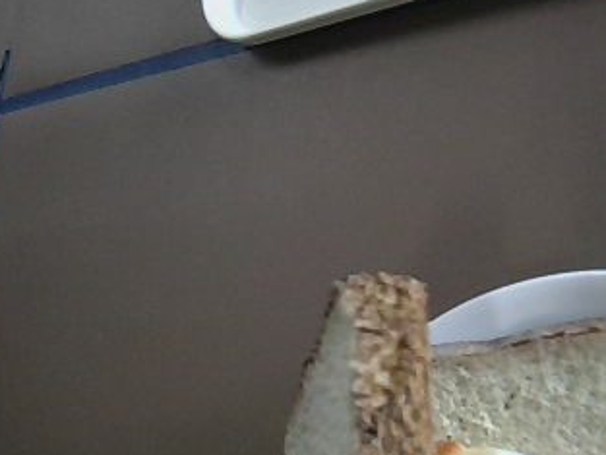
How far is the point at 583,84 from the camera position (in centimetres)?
29.8

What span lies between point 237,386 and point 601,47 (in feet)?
0.617

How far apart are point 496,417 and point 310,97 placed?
0.185 meters

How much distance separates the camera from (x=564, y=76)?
0.304 meters

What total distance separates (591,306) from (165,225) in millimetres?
233

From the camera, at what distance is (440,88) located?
337 millimetres

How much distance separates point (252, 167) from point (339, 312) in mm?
259

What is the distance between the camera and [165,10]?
1.521 ft

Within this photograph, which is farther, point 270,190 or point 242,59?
point 242,59

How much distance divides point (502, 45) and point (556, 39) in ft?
0.069

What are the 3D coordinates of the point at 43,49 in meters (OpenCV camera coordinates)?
(-0.151, -0.103, 0.536)

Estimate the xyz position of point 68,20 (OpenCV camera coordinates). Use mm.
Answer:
(-133, -117, 524)

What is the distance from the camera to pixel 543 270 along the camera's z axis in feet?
0.946

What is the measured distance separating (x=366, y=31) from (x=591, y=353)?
190mm

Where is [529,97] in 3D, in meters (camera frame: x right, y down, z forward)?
(0.077, -0.044, 0.310)

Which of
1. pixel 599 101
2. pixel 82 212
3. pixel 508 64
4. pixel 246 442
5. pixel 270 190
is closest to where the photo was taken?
pixel 599 101

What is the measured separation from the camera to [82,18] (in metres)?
0.515

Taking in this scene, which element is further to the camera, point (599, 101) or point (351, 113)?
point (351, 113)

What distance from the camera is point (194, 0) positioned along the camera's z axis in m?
0.450

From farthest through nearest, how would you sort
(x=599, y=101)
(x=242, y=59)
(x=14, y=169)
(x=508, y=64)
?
(x=14, y=169), (x=242, y=59), (x=508, y=64), (x=599, y=101)

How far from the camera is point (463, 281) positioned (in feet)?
1.007

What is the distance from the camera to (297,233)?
36.5 centimetres
